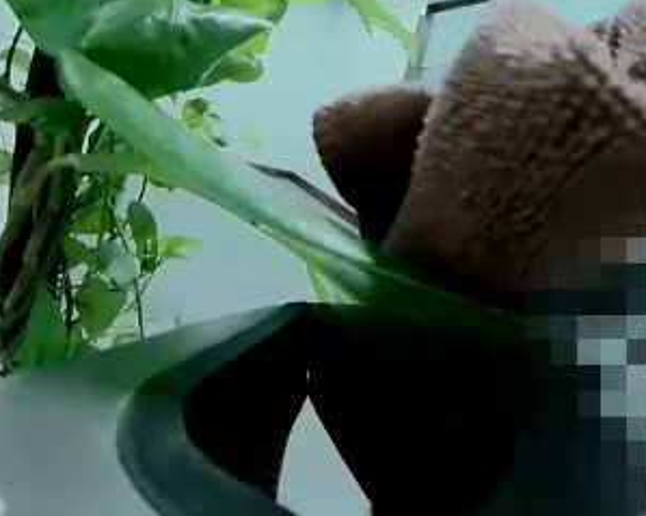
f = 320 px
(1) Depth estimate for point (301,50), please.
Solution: 357.2 cm.
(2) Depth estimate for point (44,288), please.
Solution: 24.7 cm.
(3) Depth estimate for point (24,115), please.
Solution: 17.0 cm.
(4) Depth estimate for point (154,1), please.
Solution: 10.0 cm.
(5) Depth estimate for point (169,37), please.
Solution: 10.7 cm.
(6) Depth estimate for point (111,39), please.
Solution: 9.6 cm.
